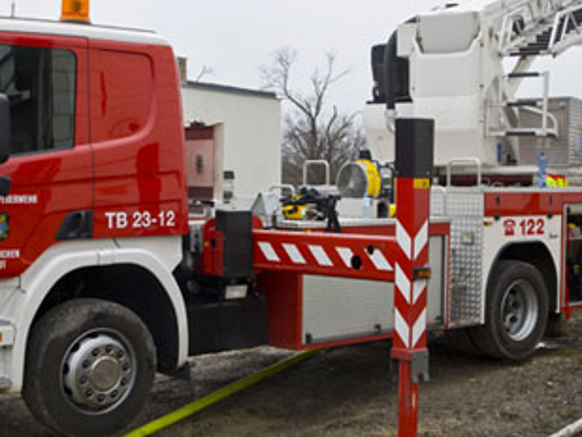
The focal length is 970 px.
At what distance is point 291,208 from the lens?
25.2 feet

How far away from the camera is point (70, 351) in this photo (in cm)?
574

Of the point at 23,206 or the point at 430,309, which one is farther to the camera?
the point at 430,309

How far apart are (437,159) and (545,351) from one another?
6.96 ft

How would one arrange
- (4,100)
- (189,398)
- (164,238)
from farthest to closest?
(189,398) → (164,238) → (4,100)

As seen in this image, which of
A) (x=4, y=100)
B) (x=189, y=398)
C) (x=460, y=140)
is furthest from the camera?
(x=460, y=140)

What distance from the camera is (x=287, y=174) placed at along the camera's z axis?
38951mm

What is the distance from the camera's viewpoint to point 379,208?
26.9 feet

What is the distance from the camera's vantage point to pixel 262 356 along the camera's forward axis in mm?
9370

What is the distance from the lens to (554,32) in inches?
378

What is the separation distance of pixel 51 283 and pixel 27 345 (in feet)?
1.27

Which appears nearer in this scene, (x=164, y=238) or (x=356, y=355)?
(x=164, y=238)

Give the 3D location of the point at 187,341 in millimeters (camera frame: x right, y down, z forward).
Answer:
(-677, 810, 6402)

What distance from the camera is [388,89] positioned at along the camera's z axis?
953 centimetres

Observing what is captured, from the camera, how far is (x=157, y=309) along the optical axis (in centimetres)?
637

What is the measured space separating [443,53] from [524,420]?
388 centimetres

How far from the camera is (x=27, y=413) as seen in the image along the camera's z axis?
281 inches

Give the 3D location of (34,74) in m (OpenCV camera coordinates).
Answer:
(-1.50, -0.85, 5.75)

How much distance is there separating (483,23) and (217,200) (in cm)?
345

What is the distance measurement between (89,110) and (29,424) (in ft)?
7.71

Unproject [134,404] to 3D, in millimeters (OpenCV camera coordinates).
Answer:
(-950, 1131, 5962)

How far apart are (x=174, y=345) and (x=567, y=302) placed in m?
4.48

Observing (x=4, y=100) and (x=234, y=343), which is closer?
(x=4, y=100)
